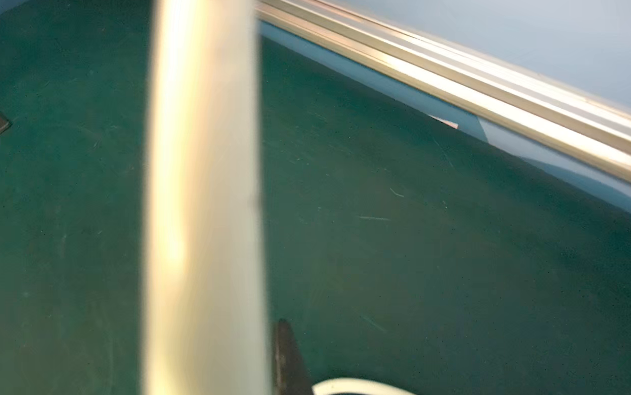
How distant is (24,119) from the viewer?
32.0cm

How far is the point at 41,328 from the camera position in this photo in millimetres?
227

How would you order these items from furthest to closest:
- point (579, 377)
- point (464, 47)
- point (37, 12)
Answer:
point (37, 12)
point (464, 47)
point (579, 377)

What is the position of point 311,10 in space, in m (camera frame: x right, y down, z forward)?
(-0.005, -0.168, 0.312)

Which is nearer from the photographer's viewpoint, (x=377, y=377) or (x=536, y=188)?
(x=377, y=377)

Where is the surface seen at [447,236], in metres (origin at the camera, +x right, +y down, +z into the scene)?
(0.103, 0.027, 0.299)

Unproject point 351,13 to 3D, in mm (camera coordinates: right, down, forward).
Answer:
(33, -161, 310)

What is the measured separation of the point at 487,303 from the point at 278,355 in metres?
0.225

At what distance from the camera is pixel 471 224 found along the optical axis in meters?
0.306

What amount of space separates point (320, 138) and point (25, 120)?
32.2 cm

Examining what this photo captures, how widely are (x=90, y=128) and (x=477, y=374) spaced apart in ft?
1.272

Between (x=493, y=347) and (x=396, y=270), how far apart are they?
0.235 feet

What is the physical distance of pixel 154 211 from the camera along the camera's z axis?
0.280 metres

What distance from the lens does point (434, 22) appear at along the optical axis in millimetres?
316

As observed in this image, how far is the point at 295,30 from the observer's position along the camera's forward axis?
0.330m

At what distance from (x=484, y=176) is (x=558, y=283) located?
93 millimetres

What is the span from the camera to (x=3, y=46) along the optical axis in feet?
1.245

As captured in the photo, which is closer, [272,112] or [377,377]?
[377,377]

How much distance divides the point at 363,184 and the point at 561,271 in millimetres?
154

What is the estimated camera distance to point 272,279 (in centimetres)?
26.4

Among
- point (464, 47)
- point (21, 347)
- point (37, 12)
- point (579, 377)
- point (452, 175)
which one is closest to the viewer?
point (21, 347)

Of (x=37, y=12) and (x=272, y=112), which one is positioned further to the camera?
(x=37, y=12)

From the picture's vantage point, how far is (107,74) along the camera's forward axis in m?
0.366
